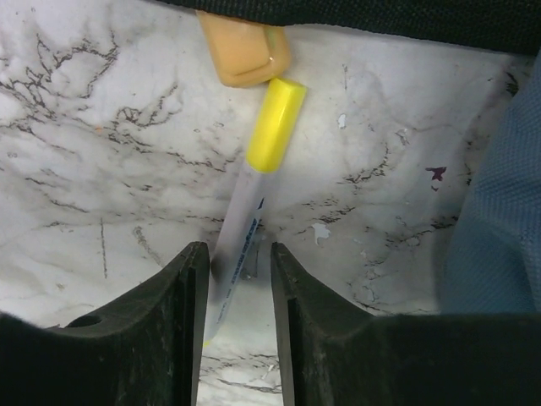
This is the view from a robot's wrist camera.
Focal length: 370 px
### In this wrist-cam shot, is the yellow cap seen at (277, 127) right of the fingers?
yes

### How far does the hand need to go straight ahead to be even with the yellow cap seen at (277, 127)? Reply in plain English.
To be level with the yellow cap seen at (277, 127), the gripper must still advance 0.6in.

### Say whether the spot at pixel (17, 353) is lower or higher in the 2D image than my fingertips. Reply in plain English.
In the 2D image, the spot at pixel (17, 353) appears lower than the fingertips.

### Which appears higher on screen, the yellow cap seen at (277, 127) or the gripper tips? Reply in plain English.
In the picture, the yellow cap seen at (277, 127) appears higher than the gripper tips.

